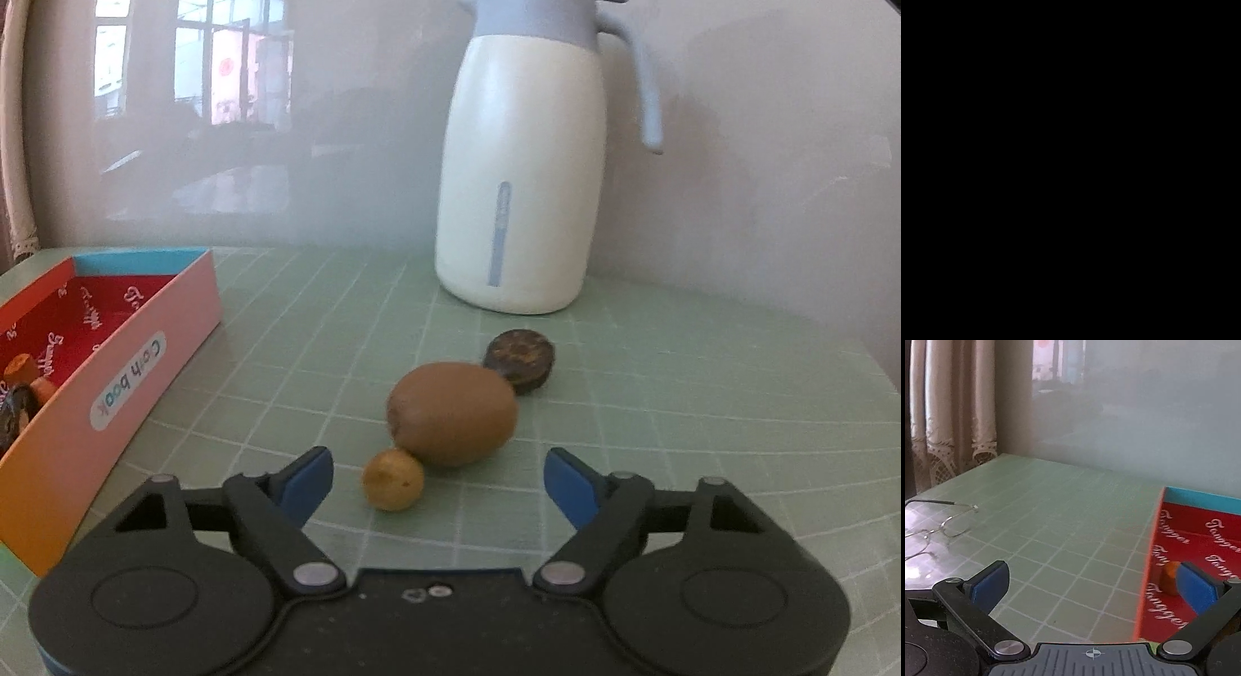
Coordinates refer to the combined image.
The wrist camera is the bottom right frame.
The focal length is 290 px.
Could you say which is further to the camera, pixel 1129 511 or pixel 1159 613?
pixel 1129 511

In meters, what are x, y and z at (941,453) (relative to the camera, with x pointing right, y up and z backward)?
(-0.294, 0.119, -0.579)

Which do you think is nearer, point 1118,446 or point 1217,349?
point 1217,349

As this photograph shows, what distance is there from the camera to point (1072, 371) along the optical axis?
534 mm

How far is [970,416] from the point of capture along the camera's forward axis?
61.0 cm

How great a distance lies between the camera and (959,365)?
0.553 m

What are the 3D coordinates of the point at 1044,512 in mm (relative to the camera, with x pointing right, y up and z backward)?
(-39, -6, -387)

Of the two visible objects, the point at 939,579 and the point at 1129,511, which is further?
the point at 1129,511

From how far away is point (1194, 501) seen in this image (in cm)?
33.0

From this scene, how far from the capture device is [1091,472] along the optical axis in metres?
0.539

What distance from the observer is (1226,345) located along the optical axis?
386mm

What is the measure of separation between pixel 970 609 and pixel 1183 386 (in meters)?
0.502

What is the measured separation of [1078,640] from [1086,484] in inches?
12.38

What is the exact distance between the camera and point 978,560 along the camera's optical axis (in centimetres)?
28.3

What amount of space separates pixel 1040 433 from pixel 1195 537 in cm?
42.0

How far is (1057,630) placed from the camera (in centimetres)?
21.0

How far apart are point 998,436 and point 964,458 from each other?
0.103 meters
